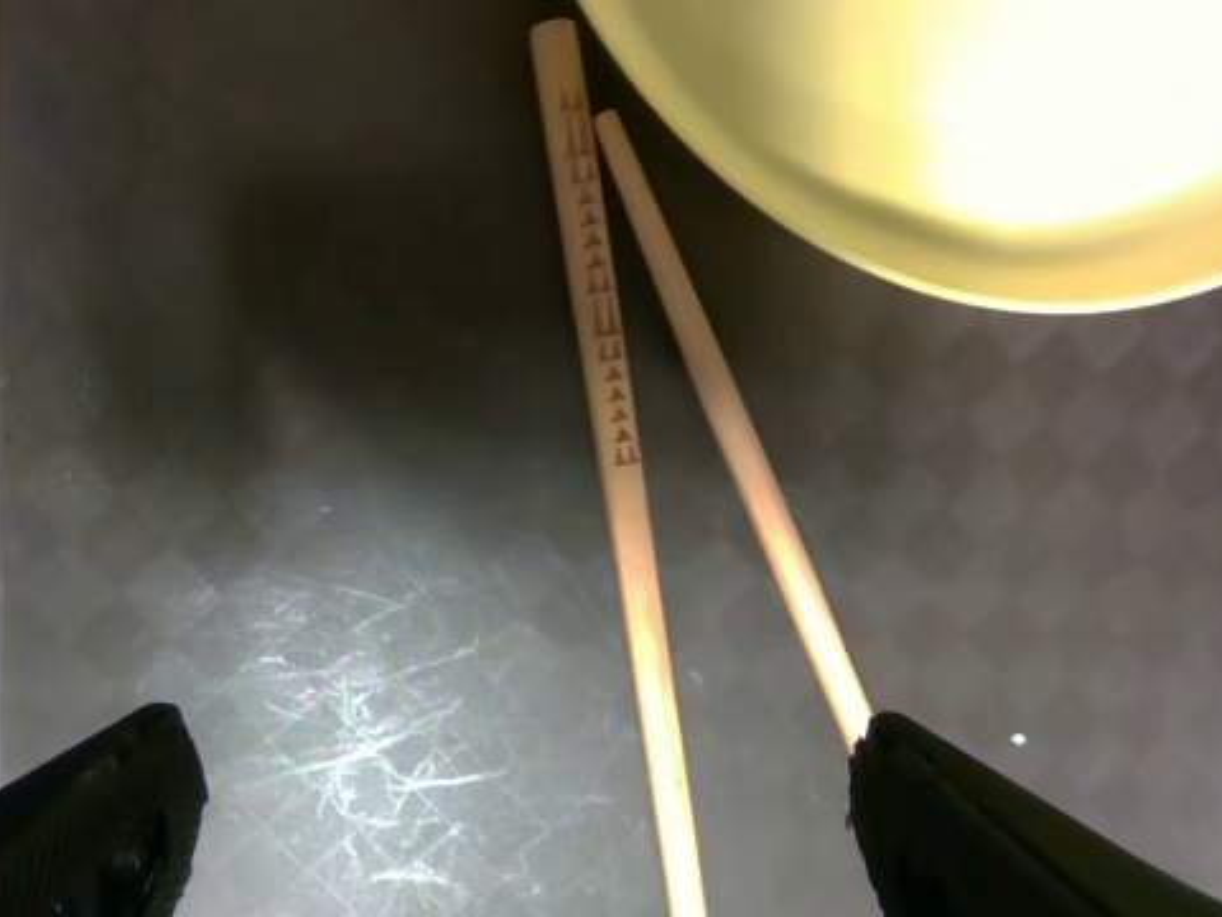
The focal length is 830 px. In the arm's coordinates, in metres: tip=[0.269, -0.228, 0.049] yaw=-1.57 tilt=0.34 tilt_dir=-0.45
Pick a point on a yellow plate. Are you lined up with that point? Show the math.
Yellow plate: pixel (1047, 154)
Where the gripper would land: (473, 603)
Error right in the picture ≈ 0.102 m
Error up in the picture ≈ 0.081 m
Picture right, in the arm's axes = (cos(yaw), sin(yaw)) = (cos(-1.57), sin(-1.57)) = (0.001, -1.000)
Picture up, in the arm's axes = (-sin(yaw), cos(yaw)) = (1.000, 0.001)
Move = error right * picture right + error up * picture up = 0.102 * (0.001, -1.000) + 0.081 * (1.000, 0.001) = (0.081, -0.102) m
New position = tip + move = (0.269, -0.228) + (0.081, -0.102) = (0.350, -0.330) m
Distance to move = sqrt(0.081^2 + (-0.102)^2) = 0.130 m
Lined up (within 0.02 m)? 0.130 >= 0.02, so no
